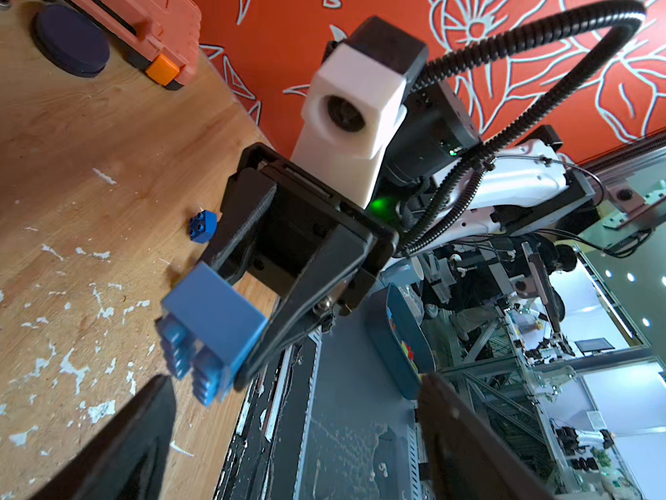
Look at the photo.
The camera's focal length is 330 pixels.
1. How far ahead along the tool axis is the studded blue brick at x=209, y=328 from the TCP?
29 millimetres
2. lateral offset of the studded blue brick at x=209, y=328 from the gripper fingers?
32 millimetres to the left
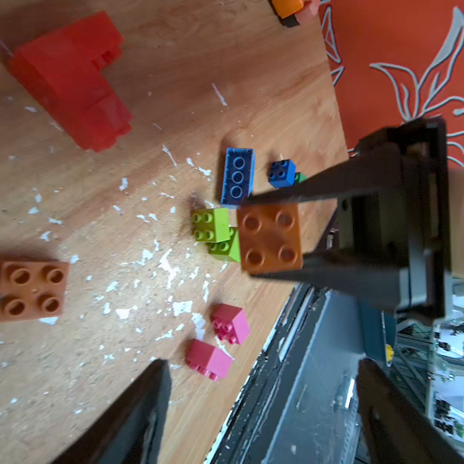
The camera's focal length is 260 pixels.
3. How far ahead along the tool axis is the brown lego brick at x=31, y=285 from the TCP?
60 millimetres
4. lateral offset of the brown lego brick at x=31, y=285 from the gripper fingers?
137 millimetres to the left
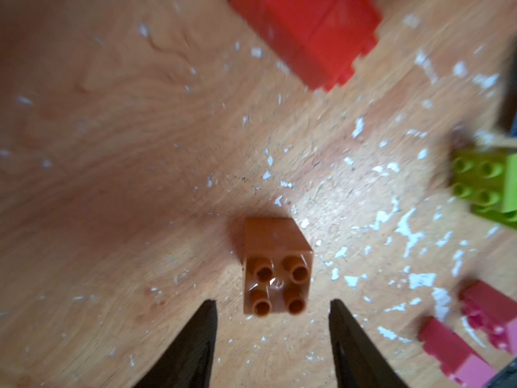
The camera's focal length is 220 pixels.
5. How far ahead along the tool axis is the brown lego brick at x=277, y=263 from the TCP?
12 millimetres
6. lateral offset of the brown lego brick at x=277, y=263 from the gripper fingers?
3 millimetres to the right
